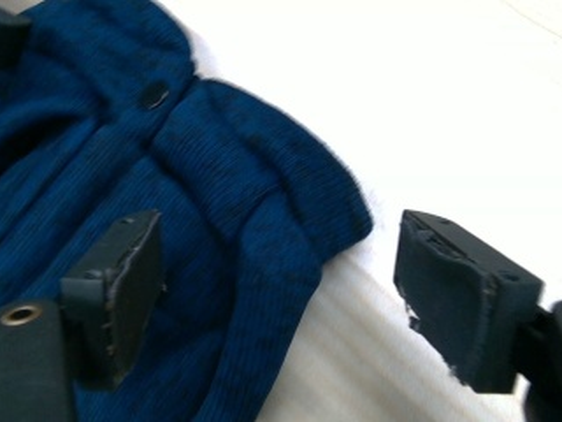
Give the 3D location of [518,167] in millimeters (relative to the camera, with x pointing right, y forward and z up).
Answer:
(83, 142, 15)

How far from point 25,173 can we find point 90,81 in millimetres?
42

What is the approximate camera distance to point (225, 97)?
121 mm

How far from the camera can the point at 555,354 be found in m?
0.063

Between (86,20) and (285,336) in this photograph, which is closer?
(285,336)

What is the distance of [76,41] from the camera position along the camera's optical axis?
0.456 ft

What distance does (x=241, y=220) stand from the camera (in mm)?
98

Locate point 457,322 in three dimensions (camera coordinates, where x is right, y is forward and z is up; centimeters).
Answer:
(3.4, 7.8, -2.2)

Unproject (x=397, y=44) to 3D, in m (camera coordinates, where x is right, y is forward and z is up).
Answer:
(0.047, 0.159, 0.067)

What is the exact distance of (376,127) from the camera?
150 mm

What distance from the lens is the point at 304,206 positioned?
4.07 inches

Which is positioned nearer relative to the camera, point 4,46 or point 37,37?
point 4,46

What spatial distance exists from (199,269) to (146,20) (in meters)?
0.099

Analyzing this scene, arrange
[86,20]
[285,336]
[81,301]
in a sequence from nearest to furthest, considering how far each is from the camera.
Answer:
1. [81,301]
2. [285,336]
3. [86,20]

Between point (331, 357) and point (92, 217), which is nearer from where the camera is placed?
point (92, 217)

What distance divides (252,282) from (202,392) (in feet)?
0.102

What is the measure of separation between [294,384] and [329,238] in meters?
0.054

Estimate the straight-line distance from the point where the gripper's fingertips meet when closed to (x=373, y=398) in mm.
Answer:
62

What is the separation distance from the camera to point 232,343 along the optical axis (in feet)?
0.305

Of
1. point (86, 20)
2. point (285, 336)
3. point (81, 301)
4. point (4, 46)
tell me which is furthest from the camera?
point (86, 20)

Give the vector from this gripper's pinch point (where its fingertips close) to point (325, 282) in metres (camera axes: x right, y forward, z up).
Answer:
(0.017, 0.022, -0.018)

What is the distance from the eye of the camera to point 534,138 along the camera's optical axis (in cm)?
14.4

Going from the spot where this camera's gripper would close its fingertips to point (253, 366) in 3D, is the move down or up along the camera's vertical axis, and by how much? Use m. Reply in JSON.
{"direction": "down", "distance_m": 0.031}

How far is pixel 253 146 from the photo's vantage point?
10.7cm

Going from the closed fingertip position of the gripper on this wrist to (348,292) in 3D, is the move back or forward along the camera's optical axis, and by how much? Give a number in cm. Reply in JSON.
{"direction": "forward", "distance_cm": 2.1}

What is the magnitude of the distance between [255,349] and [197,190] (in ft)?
0.144

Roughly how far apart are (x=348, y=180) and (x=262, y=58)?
8.2cm
